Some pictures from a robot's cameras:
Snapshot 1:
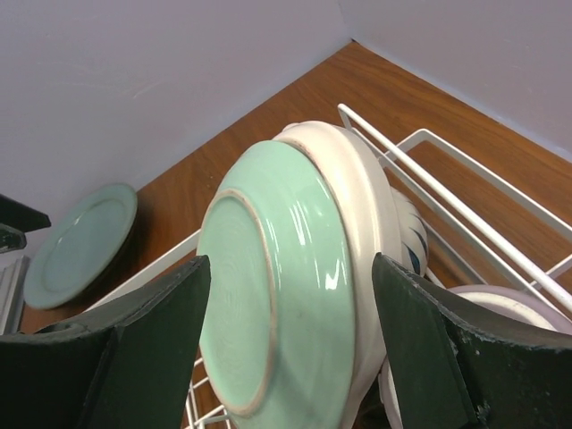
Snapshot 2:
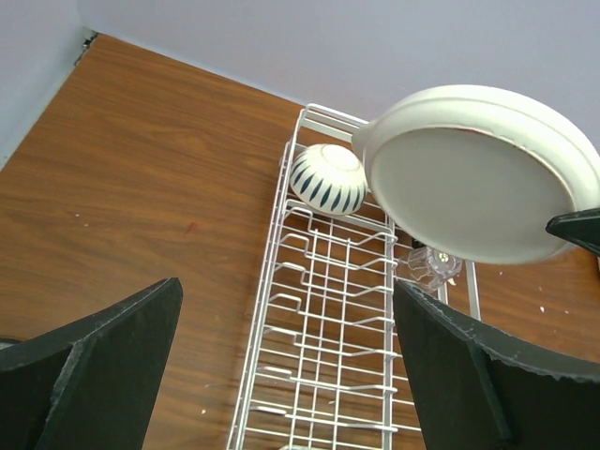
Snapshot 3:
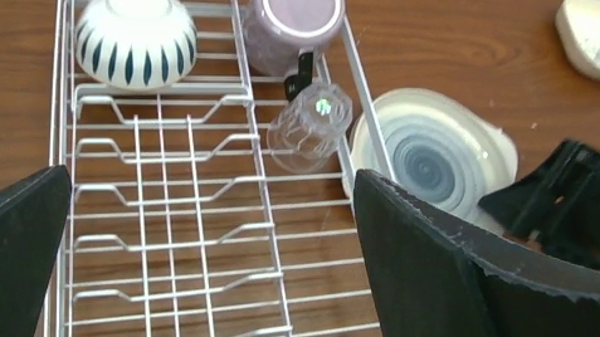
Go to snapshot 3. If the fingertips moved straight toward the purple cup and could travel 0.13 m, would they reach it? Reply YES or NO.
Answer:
NO
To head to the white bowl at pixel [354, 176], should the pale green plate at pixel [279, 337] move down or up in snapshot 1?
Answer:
Up
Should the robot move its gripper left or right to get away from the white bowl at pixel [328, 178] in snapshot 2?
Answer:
Left
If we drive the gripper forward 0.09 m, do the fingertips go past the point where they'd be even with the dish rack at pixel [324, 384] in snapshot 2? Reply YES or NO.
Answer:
YES
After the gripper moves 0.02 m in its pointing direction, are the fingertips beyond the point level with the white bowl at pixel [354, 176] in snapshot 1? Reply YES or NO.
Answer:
NO
